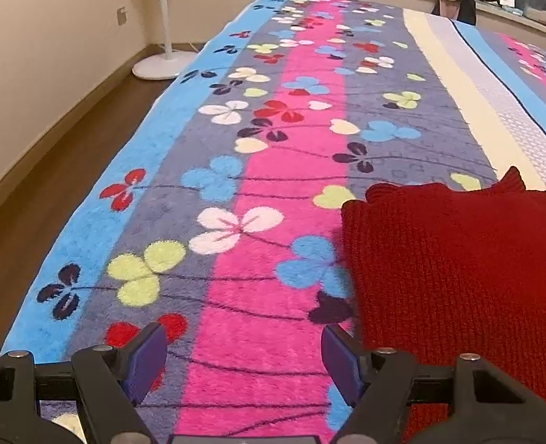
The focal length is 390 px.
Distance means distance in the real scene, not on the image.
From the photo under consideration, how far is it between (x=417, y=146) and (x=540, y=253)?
23.4cm

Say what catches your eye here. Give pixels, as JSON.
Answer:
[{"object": "dark red knitted garment", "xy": [511, 275]}]

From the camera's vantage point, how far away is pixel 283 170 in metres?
0.408

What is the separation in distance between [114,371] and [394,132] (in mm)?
490

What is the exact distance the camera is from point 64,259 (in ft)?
1.004

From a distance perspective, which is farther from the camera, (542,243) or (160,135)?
(160,135)

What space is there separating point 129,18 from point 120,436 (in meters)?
2.114

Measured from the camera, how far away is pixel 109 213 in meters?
0.350

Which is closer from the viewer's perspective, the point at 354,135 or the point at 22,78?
the point at 354,135

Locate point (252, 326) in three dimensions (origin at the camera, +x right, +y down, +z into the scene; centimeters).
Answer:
(-1.4, 7.3, 26.3)

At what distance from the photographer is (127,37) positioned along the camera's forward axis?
174.7cm

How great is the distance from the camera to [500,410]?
6.4cm

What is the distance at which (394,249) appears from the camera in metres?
0.282

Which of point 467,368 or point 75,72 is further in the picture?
point 75,72

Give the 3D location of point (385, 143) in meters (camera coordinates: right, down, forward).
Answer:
(0.144, -0.100, 0.471)

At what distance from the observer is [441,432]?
0.059 metres

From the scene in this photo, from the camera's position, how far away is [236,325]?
0.263 meters

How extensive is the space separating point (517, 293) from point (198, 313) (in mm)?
238
